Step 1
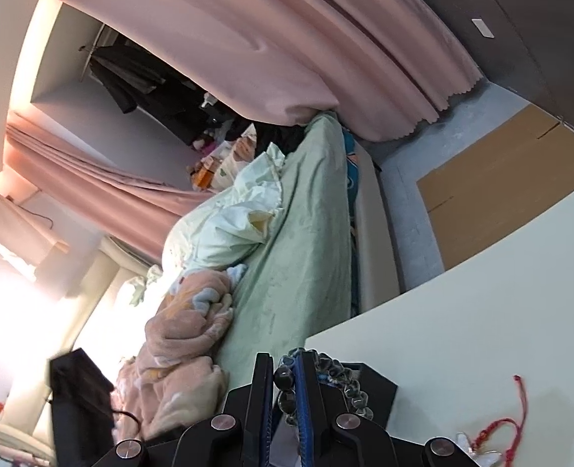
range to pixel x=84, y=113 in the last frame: 76.6 in
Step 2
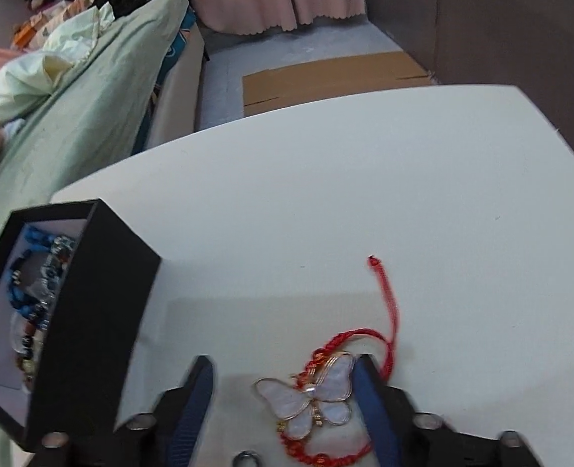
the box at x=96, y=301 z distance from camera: 4.6 in
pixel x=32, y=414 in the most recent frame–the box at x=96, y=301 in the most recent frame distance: 2.4 in
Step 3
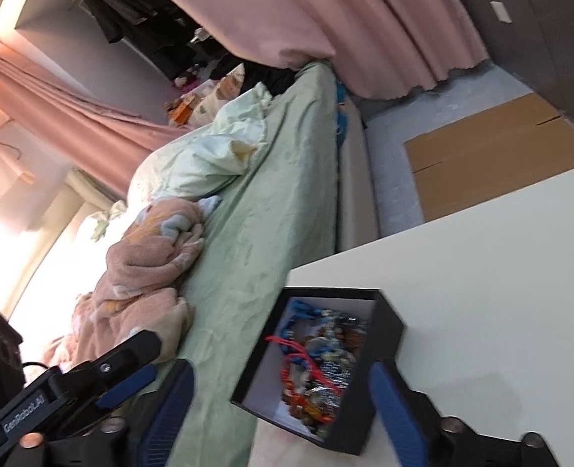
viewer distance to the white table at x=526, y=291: 6.9 in
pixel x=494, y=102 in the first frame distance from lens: 43.3 in
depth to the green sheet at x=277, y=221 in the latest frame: 20.0 in
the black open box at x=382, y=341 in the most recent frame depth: 7.9 in
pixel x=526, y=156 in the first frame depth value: 31.1 in
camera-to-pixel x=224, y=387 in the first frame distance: 19.1 in
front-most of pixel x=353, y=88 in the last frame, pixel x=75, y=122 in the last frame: Pixel x=353, y=88 in the last frame
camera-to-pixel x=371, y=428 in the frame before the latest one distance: 3.2 in
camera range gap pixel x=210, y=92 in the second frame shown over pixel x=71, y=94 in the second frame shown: 27.2 in
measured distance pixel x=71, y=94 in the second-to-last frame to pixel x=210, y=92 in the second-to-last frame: 29.8 in
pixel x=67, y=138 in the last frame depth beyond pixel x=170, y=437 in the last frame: 67.1 in
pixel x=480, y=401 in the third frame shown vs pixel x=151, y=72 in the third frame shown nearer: Pixel x=480, y=401 in the third frame shown
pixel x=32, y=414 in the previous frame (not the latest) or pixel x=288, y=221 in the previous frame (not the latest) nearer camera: Pixel x=32, y=414 in the previous frame (not the latest)
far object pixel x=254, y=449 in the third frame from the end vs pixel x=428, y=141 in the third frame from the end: Pixel x=428, y=141 in the third frame from the end
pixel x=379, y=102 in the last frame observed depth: 59.9 in
